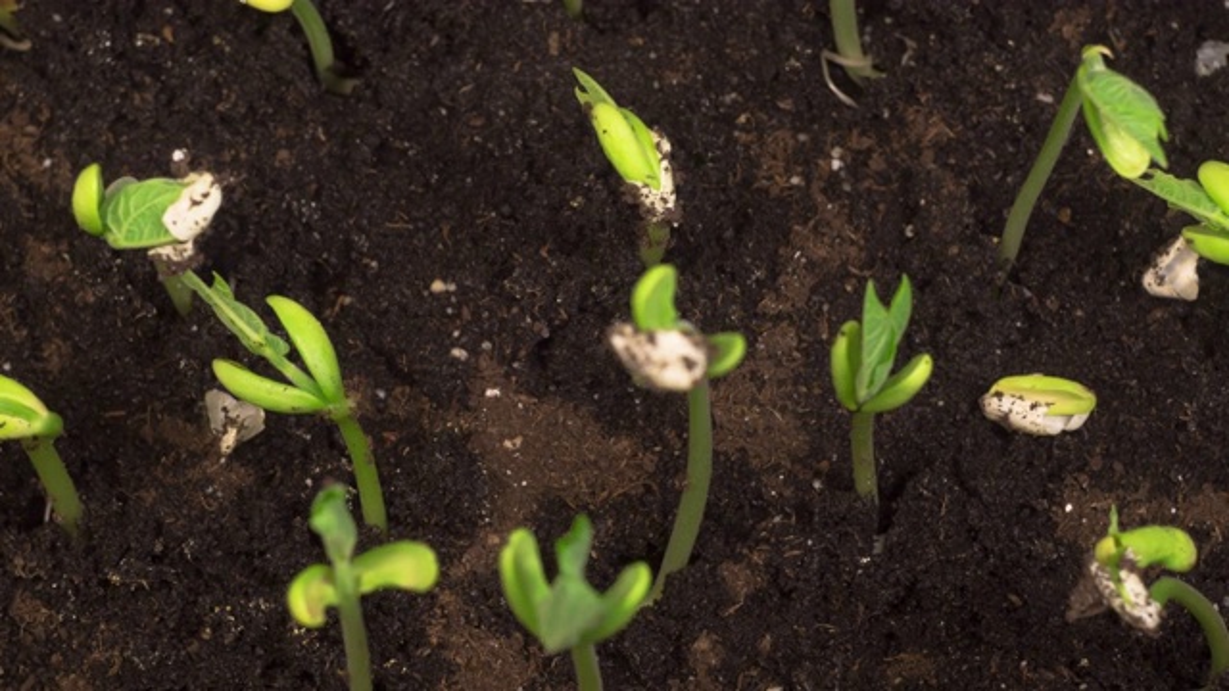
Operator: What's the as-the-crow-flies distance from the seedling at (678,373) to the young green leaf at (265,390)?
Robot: 7.6 cm
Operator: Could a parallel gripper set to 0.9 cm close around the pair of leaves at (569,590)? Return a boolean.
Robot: false
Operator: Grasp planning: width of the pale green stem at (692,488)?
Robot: 0.4 cm
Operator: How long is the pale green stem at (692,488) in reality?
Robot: 3.9 cm
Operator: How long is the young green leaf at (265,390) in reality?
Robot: 1.9 cm
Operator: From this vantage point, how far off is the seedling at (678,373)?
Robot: 34.7 cm
